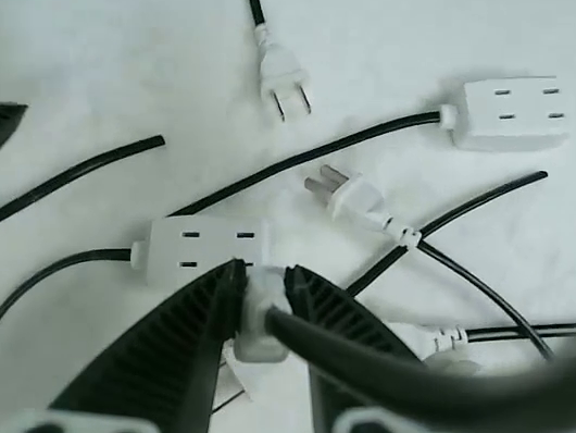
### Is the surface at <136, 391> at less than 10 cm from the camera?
yes

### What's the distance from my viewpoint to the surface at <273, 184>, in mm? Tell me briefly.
The distance from the camera to the surface at <273, 184> is 222 mm.

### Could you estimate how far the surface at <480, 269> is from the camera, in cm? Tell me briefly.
The surface at <480, 269> has a depth from the camera of 21.8 cm.

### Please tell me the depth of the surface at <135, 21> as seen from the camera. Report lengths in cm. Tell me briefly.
Seen from the camera, the surface at <135, 21> lies at a depth of 24.1 cm.

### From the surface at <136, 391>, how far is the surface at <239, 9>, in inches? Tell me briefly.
Measured point to point, the surface at <136, 391> and the surface at <239, 9> are 8.3 in apart.

